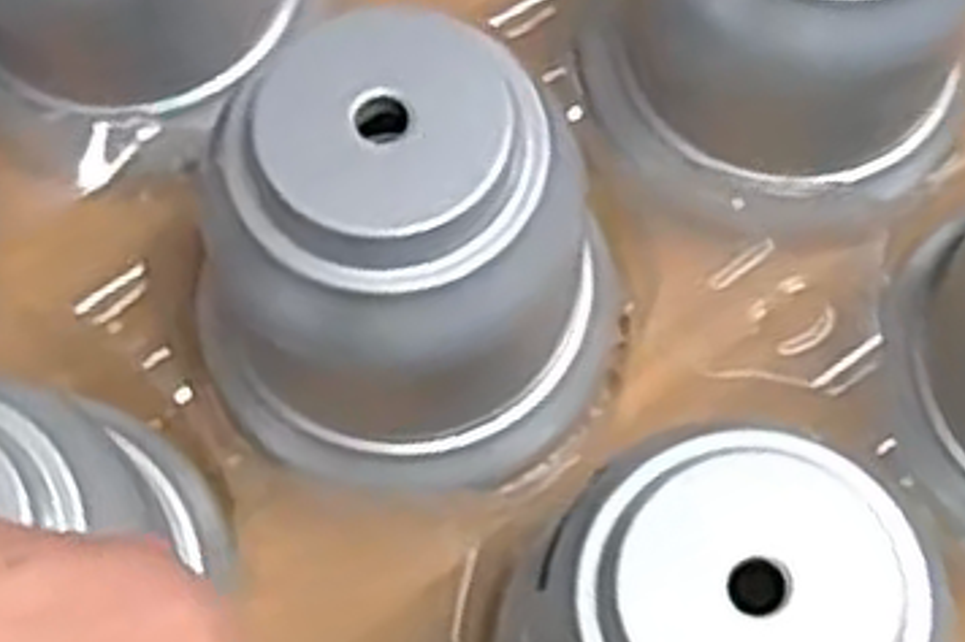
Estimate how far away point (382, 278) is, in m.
0.291
